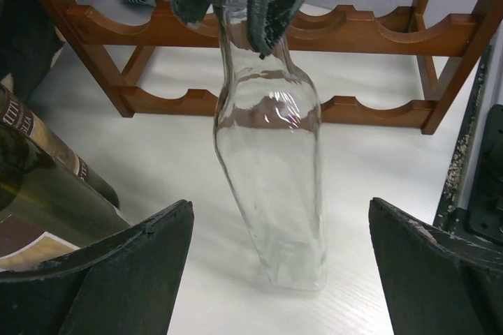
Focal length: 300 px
Input: The bottle located at (4, 108) is to the right of the end effector, true? Reply YES or NO.
Output: NO
Input: Along the line the hand is pointing, how far ahead of the fingertips does the bottle located at (4, 108) lie? Give it in mm.
Output: Roughly 89 millimetres
